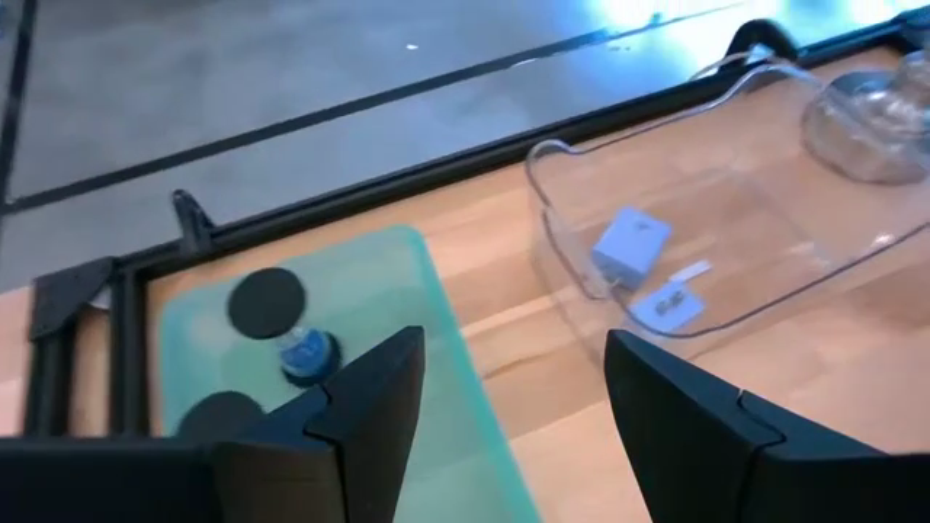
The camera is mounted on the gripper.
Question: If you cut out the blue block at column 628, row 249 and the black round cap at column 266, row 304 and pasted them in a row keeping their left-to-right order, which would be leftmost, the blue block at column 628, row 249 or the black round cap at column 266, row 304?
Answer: The black round cap

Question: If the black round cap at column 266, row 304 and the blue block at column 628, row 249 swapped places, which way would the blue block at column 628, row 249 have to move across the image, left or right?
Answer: Left

